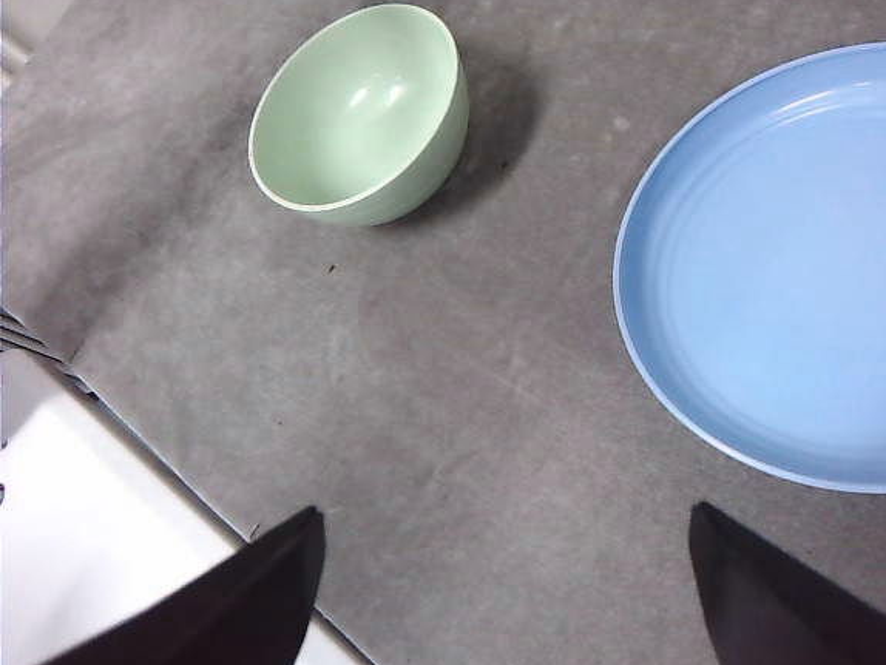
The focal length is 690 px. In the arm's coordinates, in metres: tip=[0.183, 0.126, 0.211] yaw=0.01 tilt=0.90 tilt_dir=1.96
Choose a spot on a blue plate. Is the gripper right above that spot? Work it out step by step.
Blue plate: pixel (800, 261)
Going straight down, the gripper lands at: (703, 624)
Error right in the picture ≈ 0.062 m
Error up in the picture ≈ 0.151 m
Picture right, in the arm's axes = (cos(yaw), sin(yaw)) = (cos(0.01), sin(0.01)) = (1.000, 0.010)
Picture up, in the arm's axes = (-sin(yaw), cos(yaw)) = (-0.010, 1.000)
Move = error right × picture right + error up × picture up = 0.062 × (1.000, 0.010) + 0.151 × (-0.010, 1.000) = (0.060, 0.152) m
New position = tip + move = (0.183, 0.126) + (0.060, 0.152) = (0.243, 0.278) m
Length of the move = √(0.060² + 0.152²) = 0.163 m
Lined up (within 0.02 m)? 0.163 ≥ 0.02, so no
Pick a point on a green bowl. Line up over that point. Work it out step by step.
Green bowl: pixel (358, 130)
Going straight down, the gripper lands at: (703, 624)
Error right in the picture ≈ -0.180 m
Error up in the picture ≈ 0.302 m
Picture right, in the arm's axes = (cos(yaw), sin(yaw)) = (cos(0.01), sin(0.01)) = (1.000, 0.010)
Picture up, in the arm's axes = (-sin(yaw), cos(yaw)) = (-0.010, 1.000)
Move = error right × picture right + error up × picture up = -0.180 × (1.000, 0.010) + 0.302 × (-0.010, 1.000) = (-0.183, 0.300) m
New position = tip + move = (0.183, 0.126) + (-0.183, 0.300) = (0.000, 0.426) m
Length of the move = √((-0.183)² + 0.300²) = 0.351 m
Lined up to begin with (within 0.02 m)? 0.351 ≥ 0.02, so no
